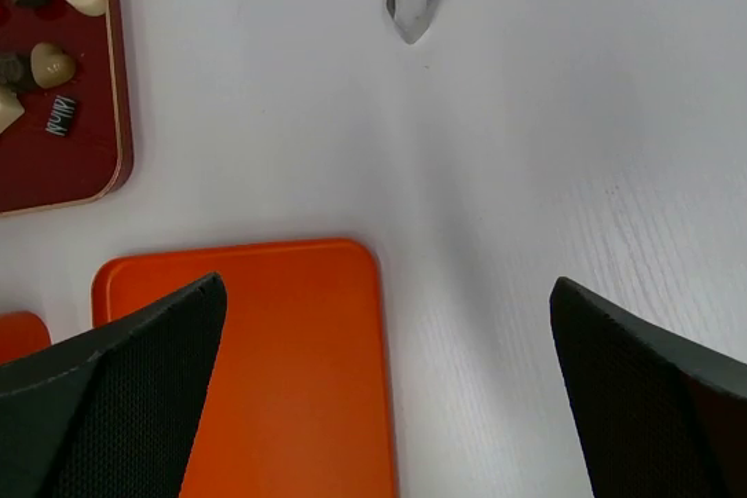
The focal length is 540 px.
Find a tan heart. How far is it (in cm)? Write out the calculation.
Location: (52, 68)
Opposite edges: (30, 66), (74, 66)
Size in the image = 74 - 30 = 44 px
Physical size ~ 2.7 cm
Depth = focal length * physical size / size in the image = 540 * 2.7 / 44 = 33.1 cm
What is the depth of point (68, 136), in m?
0.352
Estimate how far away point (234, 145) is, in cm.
32.8
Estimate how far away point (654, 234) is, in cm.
27.9
